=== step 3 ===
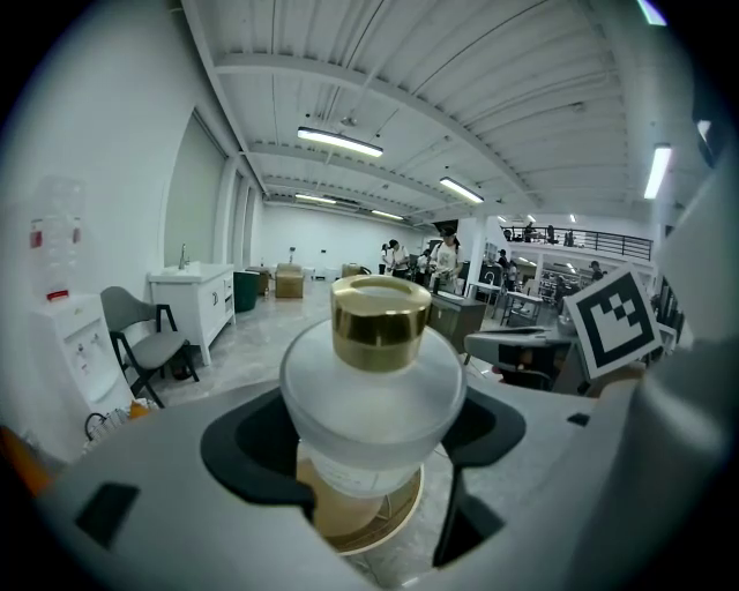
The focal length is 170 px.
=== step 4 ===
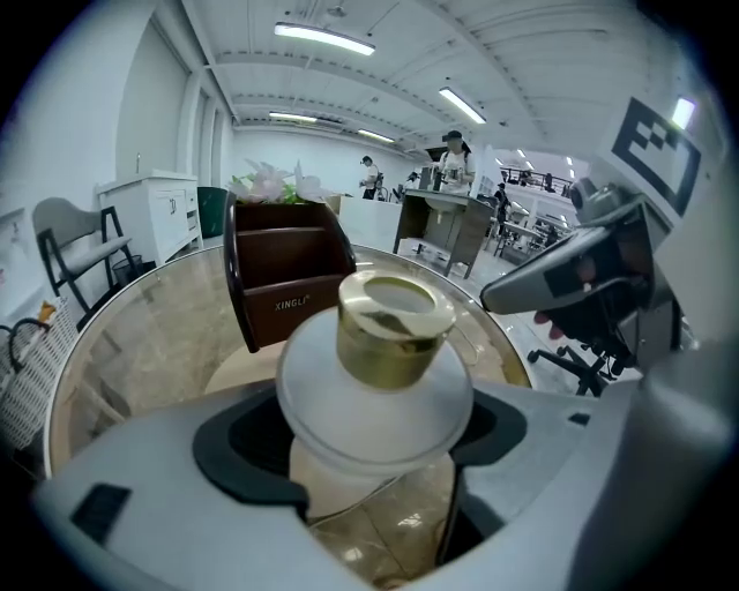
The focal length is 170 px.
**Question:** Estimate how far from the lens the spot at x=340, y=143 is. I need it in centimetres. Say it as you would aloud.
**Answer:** four hundred forty-six centimetres

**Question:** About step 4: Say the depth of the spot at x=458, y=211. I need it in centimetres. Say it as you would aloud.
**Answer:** one hundred thirty-nine centimetres

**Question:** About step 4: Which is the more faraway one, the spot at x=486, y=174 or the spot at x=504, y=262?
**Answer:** the spot at x=486, y=174

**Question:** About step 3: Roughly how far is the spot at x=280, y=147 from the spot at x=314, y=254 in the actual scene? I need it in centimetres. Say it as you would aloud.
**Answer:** three hundred thirty-two centimetres

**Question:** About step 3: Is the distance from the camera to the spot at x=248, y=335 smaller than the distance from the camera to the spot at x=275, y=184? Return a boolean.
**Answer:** true

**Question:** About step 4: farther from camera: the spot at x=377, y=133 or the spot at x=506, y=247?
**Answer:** the spot at x=377, y=133

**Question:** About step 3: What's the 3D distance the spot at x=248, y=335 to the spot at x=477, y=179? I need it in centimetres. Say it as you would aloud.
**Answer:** four hundred sixty-seven centimetres

